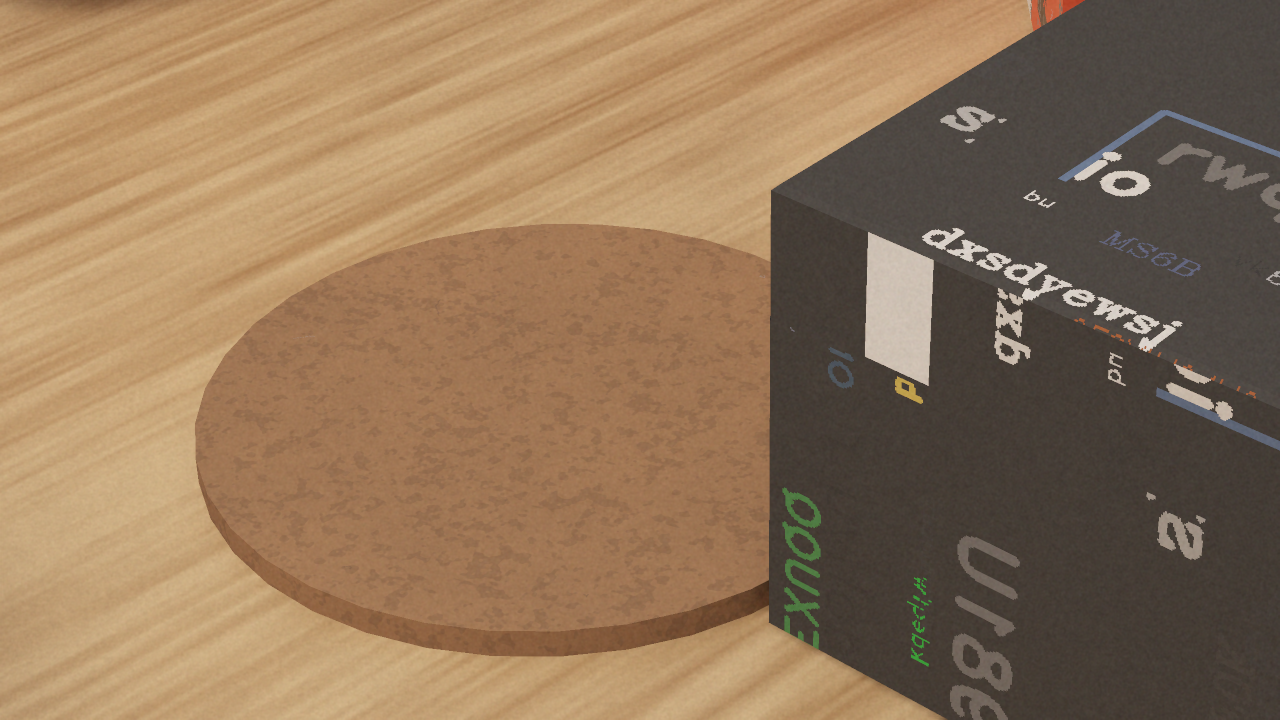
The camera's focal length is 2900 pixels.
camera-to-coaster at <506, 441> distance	39 centimeters
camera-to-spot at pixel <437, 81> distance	48 centimeters
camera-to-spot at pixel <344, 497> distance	38 centimeters
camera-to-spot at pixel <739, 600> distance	36 centimeters
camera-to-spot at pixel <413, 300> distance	42 centimeters
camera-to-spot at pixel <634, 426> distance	39 centimeters
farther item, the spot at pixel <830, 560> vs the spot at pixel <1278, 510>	The spot at pixel <830, 560>
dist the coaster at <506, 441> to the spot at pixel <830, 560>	6 centimeters
